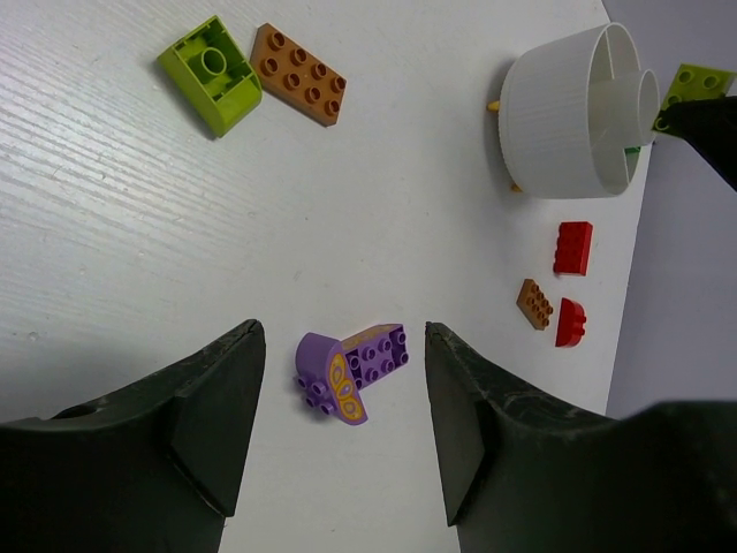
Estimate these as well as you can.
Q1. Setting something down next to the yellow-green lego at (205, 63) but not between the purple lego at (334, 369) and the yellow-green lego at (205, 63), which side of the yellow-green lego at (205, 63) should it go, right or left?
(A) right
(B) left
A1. (B) left

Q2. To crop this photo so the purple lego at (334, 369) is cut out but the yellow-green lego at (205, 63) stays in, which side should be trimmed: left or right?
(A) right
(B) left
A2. (A) right

